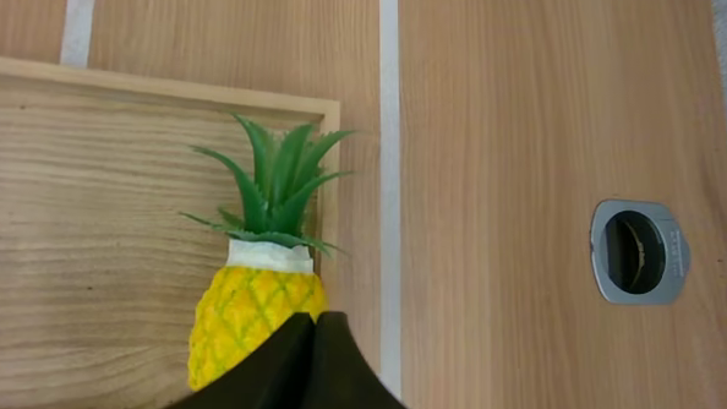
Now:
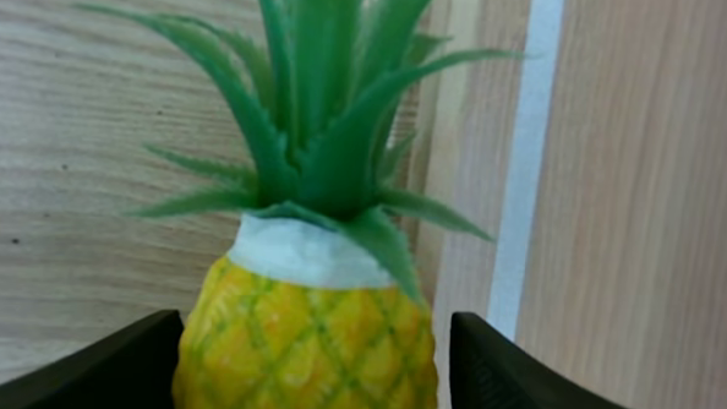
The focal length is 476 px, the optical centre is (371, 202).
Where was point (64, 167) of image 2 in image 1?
[117, 244]
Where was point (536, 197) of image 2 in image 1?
[401, 239]
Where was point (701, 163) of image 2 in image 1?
[505, 208]
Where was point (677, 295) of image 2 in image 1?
[507, 293]
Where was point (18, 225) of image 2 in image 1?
[92, 279]
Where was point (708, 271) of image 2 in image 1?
[525, 276]
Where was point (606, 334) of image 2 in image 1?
[464, 324]
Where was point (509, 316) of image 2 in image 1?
[395, 315]
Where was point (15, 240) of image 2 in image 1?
[89, 288]
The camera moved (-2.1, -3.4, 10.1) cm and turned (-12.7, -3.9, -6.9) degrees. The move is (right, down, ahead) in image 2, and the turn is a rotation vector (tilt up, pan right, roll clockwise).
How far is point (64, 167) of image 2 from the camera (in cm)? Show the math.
Same point in image 1: (117, 244)
Lens distortion: small
Corrected for the turn = (117, 244) rotated by (12.7, 3.9, 6.9) degrees = (158, 110)
Shift in x = 158 - 64 = 94 px
Pixels from centre = 158 - 371 = -213 px
Depth = (focal length × move right - pixels from centre × move ahead) / shift = (476 × (-2.1) - (-213) × 10.1) / 94 = (-999.6 - (-2151.3)) / 94 = 1151.7 / 94 = 12.3 cm
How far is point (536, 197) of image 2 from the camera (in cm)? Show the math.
Same point in image 1: (401, 239)
Lens distortion: small
Corrected for the turn = (401, 239) rotated by (12.7, 3.9, 6.9) degrees = (436, 138)
Shift in x = 436 - 536 = -100 px
Pixels from centre = 436 - 371 = 65 px
Depth = (focal length × move right - pixels from centre × move ahead) / shift = (476 × (-2.1) - 65 × 10.1) / (-100) = (-999.6 - 656.5) / (-100) = -1656.1 / (-100) = 16.6 cm
